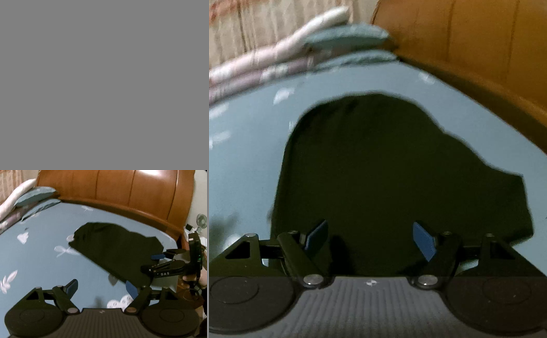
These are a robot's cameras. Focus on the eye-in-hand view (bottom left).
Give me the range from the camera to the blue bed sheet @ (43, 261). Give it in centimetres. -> 32 cm
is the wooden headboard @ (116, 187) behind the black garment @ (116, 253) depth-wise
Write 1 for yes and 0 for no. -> 1
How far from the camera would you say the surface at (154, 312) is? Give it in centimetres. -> 5 cm
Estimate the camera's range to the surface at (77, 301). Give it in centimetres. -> 24 cm
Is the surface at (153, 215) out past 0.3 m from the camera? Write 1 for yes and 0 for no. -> 1
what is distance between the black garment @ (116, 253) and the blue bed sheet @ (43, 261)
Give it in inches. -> 11 in
